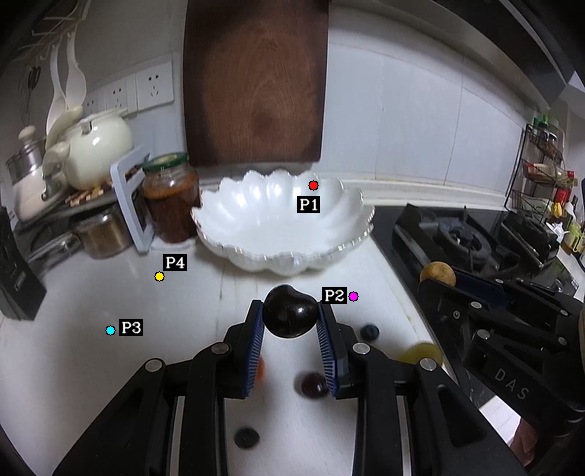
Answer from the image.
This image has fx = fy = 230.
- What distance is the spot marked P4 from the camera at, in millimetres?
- 305 mm
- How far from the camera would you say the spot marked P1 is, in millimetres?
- 450 mm
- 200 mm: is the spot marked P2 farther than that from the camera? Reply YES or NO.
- YES
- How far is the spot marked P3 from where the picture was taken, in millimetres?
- 218 mm
